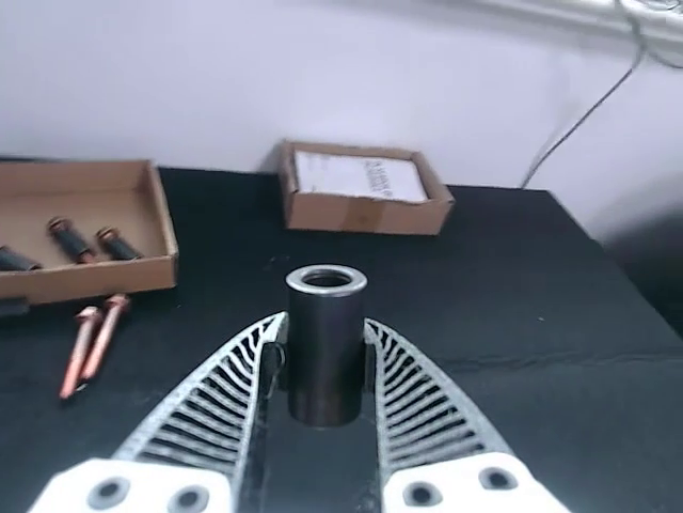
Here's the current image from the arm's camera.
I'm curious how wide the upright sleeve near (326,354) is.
2.0 centimetres
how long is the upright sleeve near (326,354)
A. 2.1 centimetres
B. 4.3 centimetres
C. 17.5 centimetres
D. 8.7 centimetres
B
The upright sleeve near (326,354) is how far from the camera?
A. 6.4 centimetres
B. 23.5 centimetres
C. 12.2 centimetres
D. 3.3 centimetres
C
